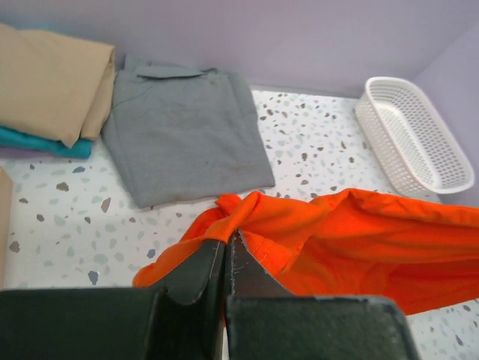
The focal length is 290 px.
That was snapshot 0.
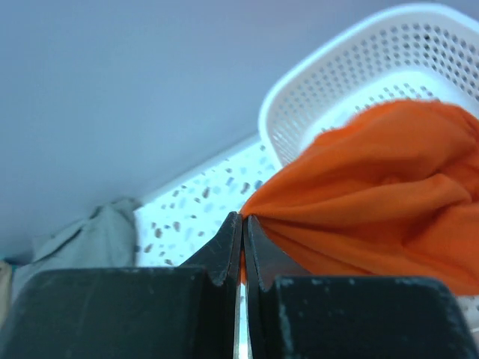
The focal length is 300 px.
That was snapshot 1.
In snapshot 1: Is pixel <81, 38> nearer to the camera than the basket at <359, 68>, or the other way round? pixel <81, 38>
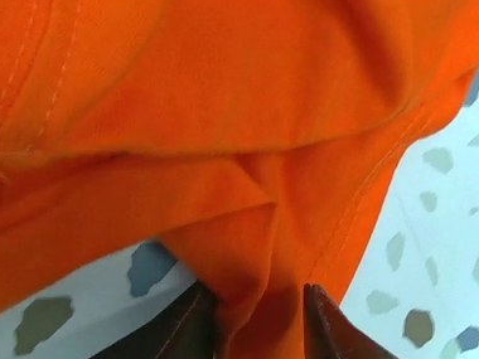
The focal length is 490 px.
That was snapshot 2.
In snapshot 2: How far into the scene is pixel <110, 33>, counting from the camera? roughly 9.1 cm
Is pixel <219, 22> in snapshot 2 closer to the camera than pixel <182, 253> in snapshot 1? yes
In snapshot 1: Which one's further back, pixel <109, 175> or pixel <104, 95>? pixel <109, 175>
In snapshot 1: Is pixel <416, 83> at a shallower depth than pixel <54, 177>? yes
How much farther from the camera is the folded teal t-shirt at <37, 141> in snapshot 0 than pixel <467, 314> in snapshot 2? 24.2 cm
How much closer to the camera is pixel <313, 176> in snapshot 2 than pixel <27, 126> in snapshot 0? 27.4 cm
